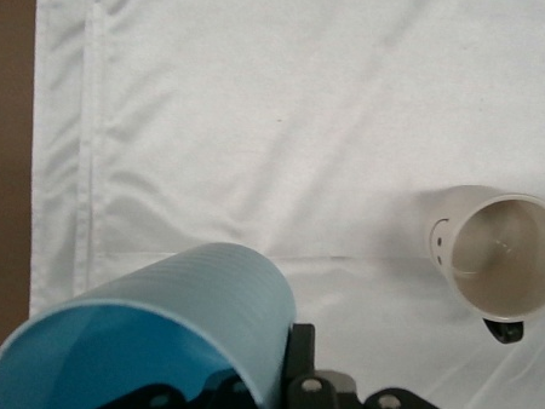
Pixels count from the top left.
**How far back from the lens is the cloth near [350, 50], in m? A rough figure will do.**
0.39 m

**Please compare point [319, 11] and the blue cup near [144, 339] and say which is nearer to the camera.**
The blue cup near [144, 339]

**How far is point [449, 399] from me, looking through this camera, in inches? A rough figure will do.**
17 in

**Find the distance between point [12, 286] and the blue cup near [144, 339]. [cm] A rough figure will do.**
33 cm

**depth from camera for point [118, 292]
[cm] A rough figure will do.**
12 cm

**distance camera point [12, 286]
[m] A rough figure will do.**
0.45 m

